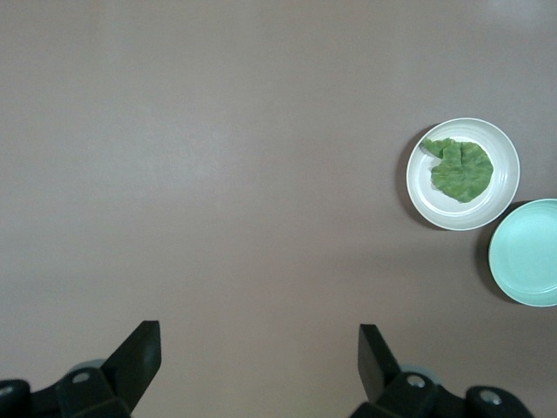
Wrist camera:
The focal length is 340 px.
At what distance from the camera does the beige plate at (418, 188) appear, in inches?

24.0 in

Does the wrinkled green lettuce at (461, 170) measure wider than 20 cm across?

no

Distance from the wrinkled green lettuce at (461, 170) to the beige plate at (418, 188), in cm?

8.2 cm

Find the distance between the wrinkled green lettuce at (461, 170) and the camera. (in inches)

23.6 in

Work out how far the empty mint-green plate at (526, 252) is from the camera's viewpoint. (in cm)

62.1 cm

